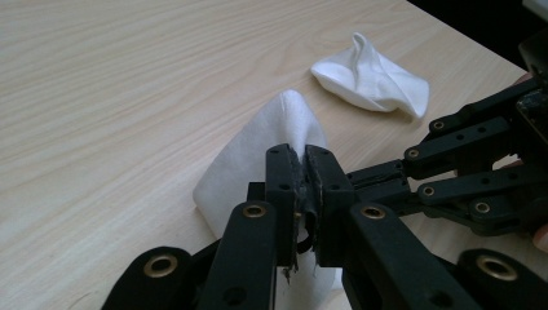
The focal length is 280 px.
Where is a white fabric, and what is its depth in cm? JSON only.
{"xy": [357, 74], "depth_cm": 24.2}
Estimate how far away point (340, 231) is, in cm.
7.8
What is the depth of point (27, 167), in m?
0.15
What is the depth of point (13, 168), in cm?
15.2
